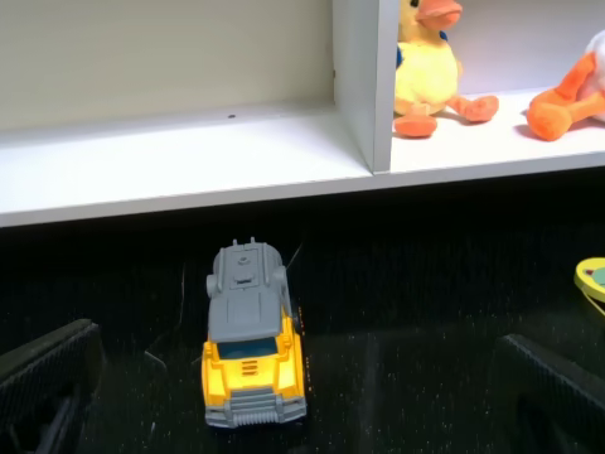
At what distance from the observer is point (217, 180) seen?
0.302 metres

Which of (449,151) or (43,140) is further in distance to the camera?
(43,140)

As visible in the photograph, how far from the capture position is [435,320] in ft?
0.998

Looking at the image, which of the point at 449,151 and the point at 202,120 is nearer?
the point at 449,151

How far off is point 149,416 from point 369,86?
25.8 cm

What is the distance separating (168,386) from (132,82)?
1.051ft

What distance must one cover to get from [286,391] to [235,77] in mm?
338

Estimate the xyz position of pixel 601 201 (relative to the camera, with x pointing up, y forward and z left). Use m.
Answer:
(0.025, 0.420, -0.294)

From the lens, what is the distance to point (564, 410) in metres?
0.075

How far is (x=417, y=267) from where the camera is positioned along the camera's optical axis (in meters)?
0.355

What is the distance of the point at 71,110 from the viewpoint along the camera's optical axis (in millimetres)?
435

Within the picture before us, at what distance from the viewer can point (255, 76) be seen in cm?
43.5

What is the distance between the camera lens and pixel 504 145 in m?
0.318

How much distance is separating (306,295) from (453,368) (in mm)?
118

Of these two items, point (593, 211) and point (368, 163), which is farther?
point (593, 211)

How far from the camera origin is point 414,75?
345mm

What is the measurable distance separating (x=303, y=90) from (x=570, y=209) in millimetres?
295

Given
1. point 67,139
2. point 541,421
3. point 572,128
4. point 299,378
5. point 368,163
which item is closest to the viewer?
point 541,421

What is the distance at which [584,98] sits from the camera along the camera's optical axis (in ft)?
1.082

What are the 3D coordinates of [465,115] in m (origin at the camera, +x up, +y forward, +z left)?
(0.094, 0.353, -0.137)

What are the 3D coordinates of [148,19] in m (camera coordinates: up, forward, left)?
(0.205, 0.393, 0.153)

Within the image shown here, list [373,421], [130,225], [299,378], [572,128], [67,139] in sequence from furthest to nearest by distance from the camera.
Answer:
1. [130,225]
2. [67,139]
3. [572,128]
4. [373,421]
5. [299,378]

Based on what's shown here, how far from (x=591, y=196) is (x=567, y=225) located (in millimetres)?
68
